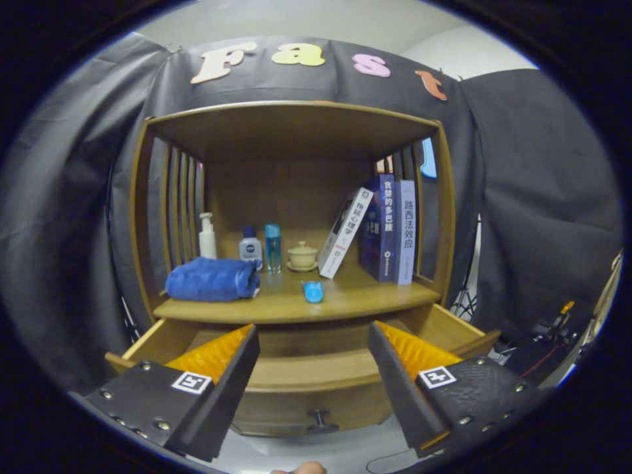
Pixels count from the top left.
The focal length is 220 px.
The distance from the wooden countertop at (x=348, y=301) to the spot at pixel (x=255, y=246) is 12.7 inches.
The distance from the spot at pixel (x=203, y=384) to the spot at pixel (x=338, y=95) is 37.5 inches.
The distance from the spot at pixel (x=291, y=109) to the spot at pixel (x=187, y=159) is 12.3 inches.
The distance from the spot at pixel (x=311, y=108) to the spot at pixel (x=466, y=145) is 38.2 inches.
